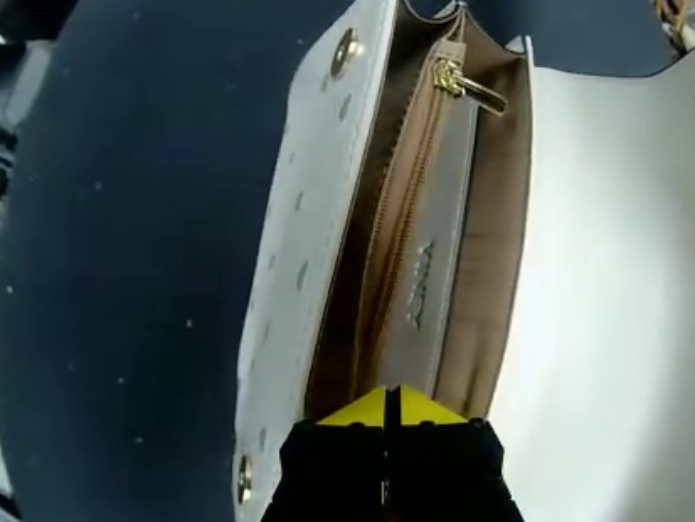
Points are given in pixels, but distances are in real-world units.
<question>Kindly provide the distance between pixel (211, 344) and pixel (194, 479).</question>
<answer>It comes to 9.4 cm.</answer>
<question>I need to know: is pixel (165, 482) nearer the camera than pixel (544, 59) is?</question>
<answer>Yes</answer>
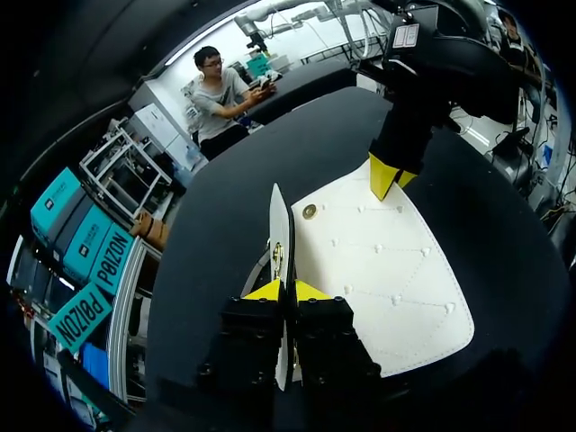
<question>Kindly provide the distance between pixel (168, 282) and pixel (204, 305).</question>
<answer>It comes to 15.8 cm.</answer>
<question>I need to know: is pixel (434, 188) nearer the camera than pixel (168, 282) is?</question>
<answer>Yes</answer>
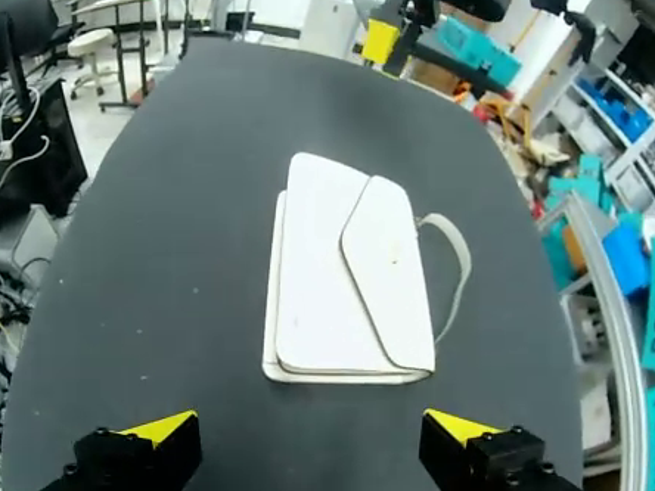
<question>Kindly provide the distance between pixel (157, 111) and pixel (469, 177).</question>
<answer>It comes to 50.8 cm.</answer>
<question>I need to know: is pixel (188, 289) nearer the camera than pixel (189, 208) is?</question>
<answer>Yes</answer>
